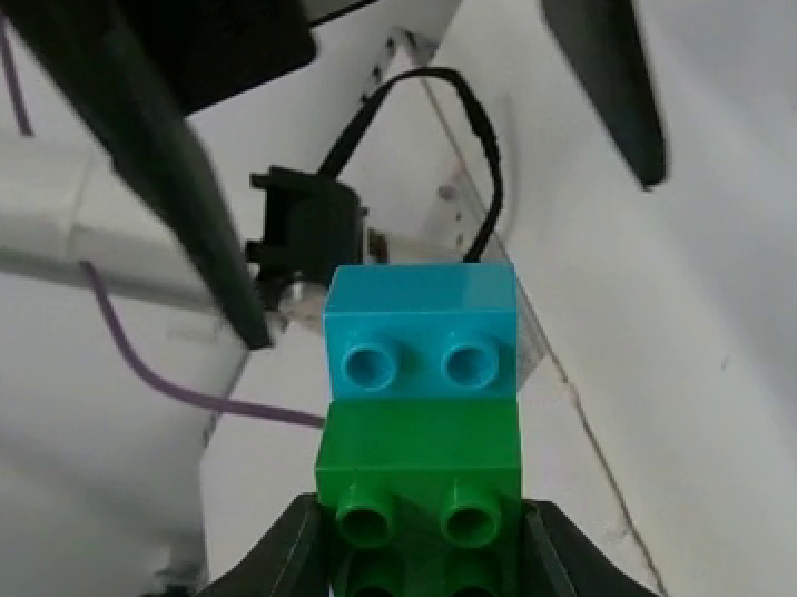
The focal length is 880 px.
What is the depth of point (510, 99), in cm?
61.3
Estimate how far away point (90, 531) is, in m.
1.283
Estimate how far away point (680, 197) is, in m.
0.448
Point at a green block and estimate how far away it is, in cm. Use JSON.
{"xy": [419, 477], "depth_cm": 13.0}
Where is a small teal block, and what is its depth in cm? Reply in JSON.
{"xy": [415, 333], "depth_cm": 14.0}
